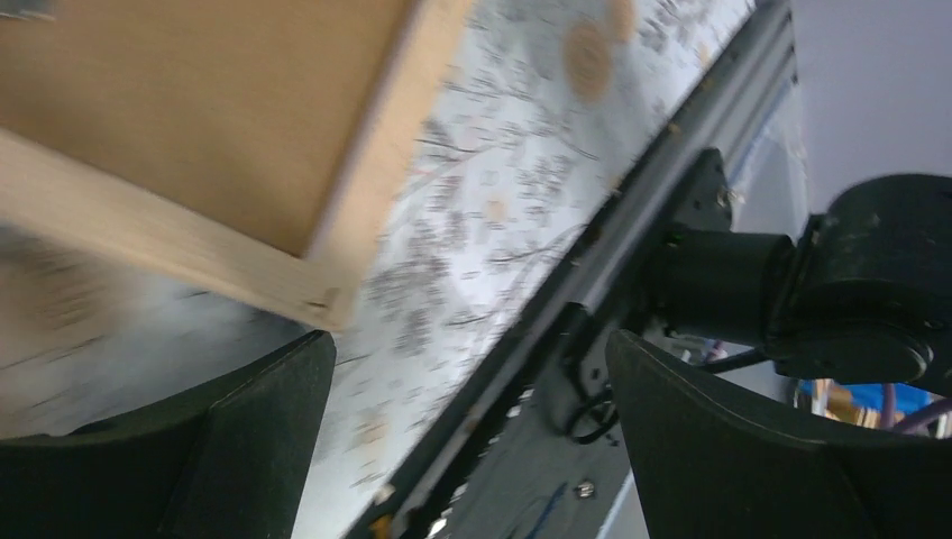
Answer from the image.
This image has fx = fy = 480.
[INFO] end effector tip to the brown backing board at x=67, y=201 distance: 0.10m
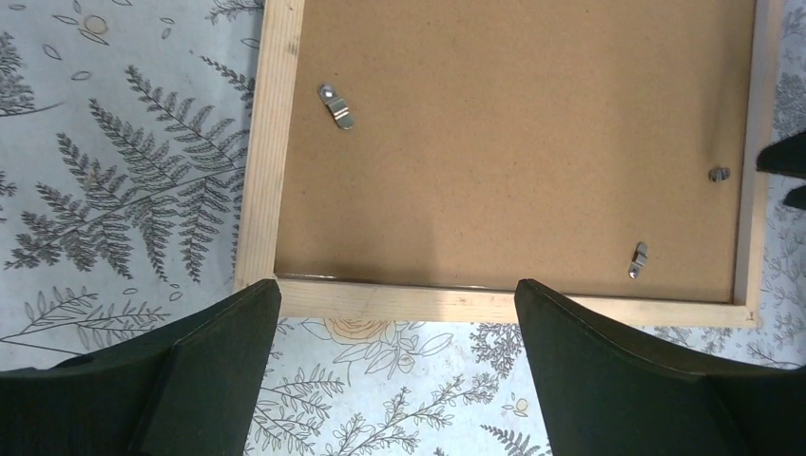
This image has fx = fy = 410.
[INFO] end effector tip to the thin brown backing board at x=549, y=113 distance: 0.14m
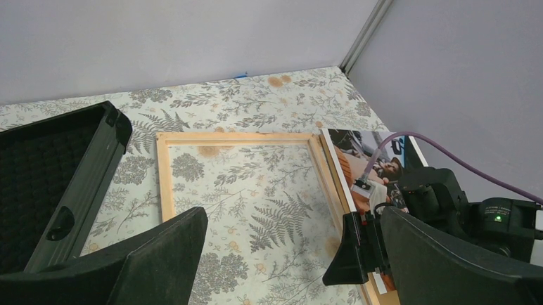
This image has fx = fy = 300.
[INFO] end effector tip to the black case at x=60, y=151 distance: 0.38m
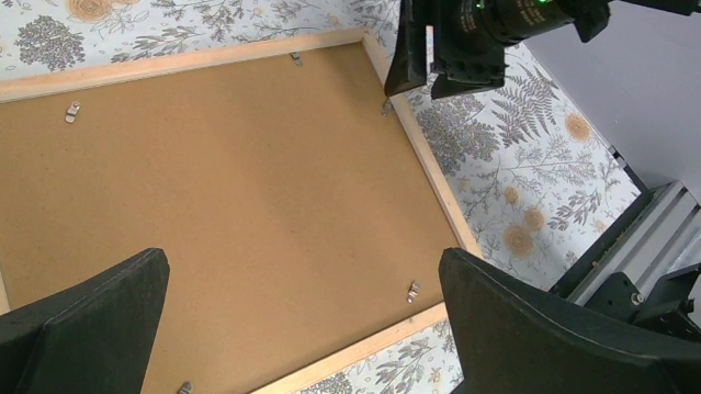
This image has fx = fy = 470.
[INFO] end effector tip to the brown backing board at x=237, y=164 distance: 0.32m
